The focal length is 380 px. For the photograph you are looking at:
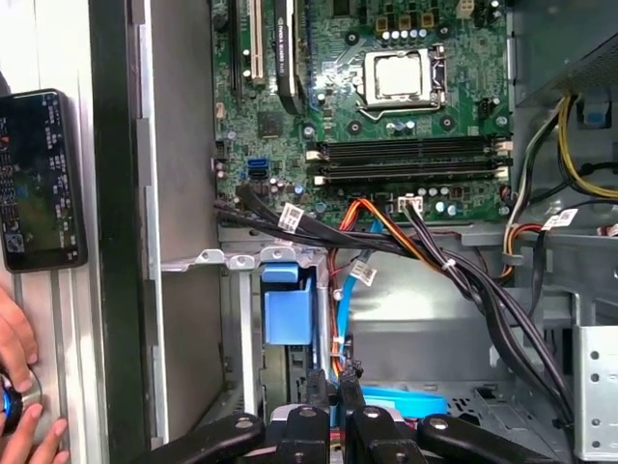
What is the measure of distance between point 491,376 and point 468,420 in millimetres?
62

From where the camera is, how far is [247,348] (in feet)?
0.622

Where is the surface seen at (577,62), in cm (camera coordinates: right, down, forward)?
(16.5, -10.7, 23.2)

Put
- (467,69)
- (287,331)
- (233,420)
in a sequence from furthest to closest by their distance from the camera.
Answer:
(467,69) → (287,331) → (233,420)

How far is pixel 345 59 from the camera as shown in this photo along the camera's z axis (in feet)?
1.044

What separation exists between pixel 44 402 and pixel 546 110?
1.751ft

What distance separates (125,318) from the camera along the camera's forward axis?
17.5cm

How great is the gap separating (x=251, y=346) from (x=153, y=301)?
52 mm

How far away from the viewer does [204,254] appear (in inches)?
7.47

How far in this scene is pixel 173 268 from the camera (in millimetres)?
194

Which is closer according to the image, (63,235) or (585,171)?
(585,171)

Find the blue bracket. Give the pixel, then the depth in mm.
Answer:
[288, 309], 186 mm

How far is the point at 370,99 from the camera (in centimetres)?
31.3

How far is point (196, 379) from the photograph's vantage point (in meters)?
0.270

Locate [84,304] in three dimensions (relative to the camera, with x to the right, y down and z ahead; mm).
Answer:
(-217, 65, 366)

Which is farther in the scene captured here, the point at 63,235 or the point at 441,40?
the point at 63,235

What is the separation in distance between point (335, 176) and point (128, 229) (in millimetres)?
178

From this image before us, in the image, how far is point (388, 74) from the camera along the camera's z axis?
31.1 centimetres

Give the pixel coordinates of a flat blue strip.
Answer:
(406, 400)
